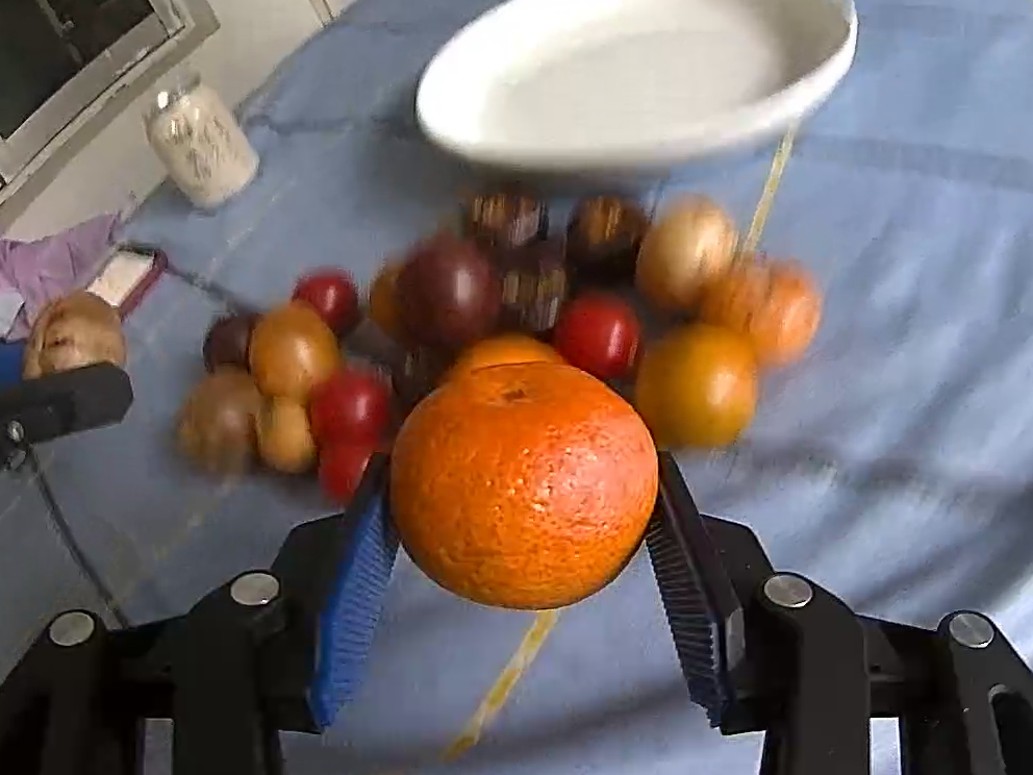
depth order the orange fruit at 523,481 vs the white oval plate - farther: the white oval plate
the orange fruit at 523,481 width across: 45 mm
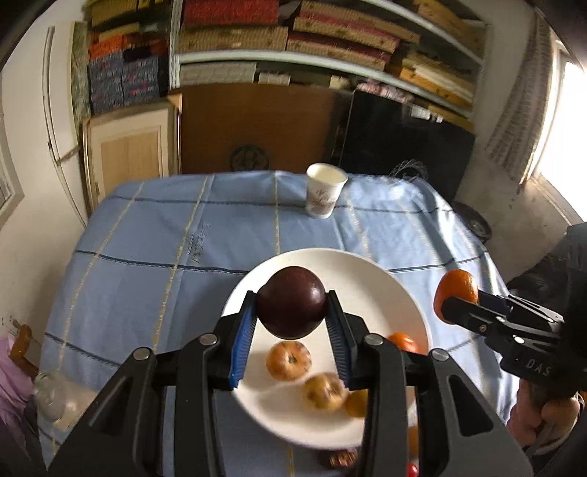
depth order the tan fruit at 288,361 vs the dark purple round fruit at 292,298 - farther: the tan fruit
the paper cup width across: 61 mm
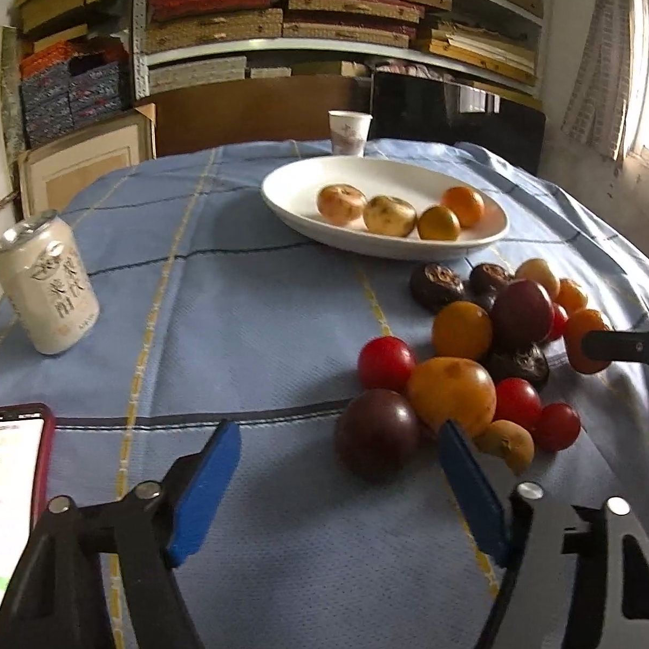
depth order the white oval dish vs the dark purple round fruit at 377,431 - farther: the white oval dish
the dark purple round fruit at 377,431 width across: 37 mm
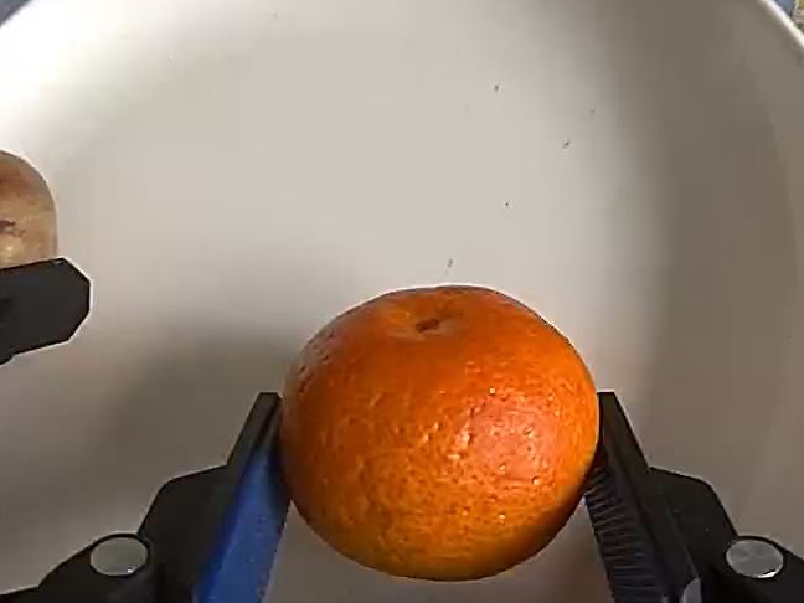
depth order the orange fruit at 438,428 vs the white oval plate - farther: the white oval plate
